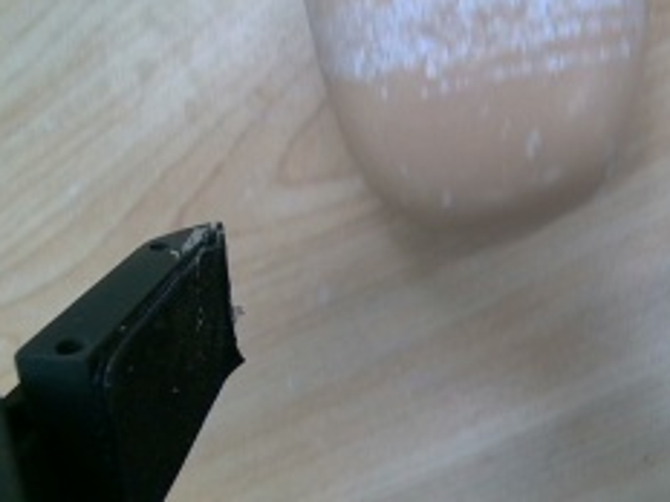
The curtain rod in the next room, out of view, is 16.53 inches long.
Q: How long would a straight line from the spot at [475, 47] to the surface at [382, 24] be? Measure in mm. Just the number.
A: 16
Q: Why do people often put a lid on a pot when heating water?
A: A lid keeps heat and steam in, so the water boils sooner.
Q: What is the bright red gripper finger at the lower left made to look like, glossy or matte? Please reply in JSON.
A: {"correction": "The gripper finger at the lower left is black, not bright red.", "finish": "mostly matte"}
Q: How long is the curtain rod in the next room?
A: 16.53 inches
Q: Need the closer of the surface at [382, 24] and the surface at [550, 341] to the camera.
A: surface at [382, 24]
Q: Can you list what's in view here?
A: A gripper finger, a rounded see-through object with whitish speckles, and a pale wood-grain surface.
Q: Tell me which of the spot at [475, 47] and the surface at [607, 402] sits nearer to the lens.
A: spot at [475, 47]
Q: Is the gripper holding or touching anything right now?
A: Nothing that can be seen.
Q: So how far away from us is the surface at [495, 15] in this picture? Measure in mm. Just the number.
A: 96
